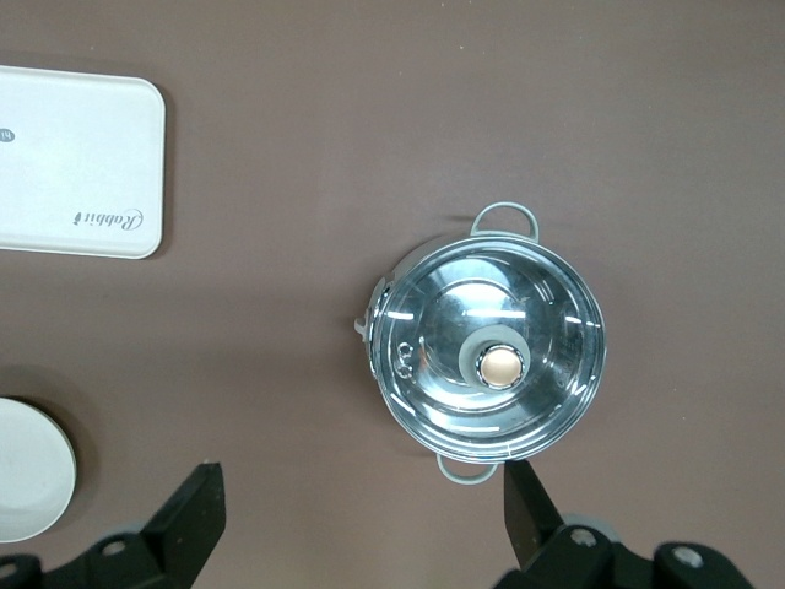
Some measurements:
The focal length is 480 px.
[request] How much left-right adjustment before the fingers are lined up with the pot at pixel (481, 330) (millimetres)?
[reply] Around 98 mm to the right.
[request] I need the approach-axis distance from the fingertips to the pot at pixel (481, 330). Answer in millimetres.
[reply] I'd say 304 mm.
